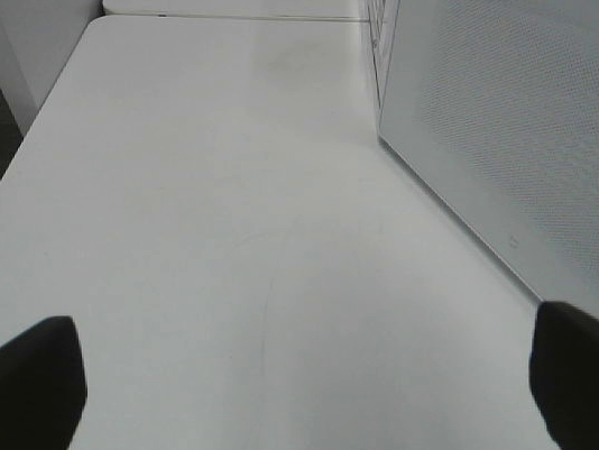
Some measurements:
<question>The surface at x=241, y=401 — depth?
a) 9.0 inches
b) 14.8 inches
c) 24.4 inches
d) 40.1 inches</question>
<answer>b</answer>
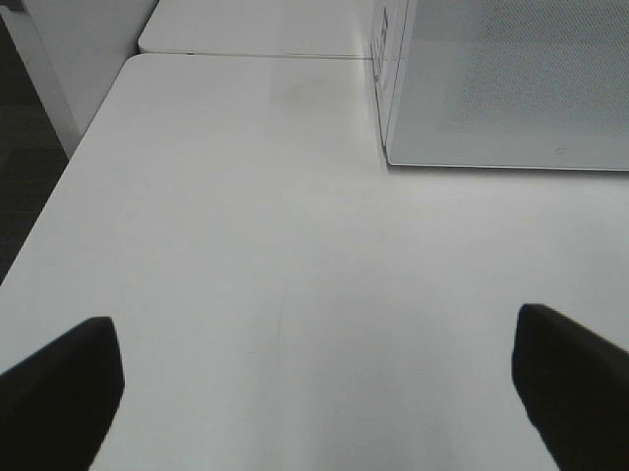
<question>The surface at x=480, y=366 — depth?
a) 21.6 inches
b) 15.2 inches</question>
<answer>b</answer>
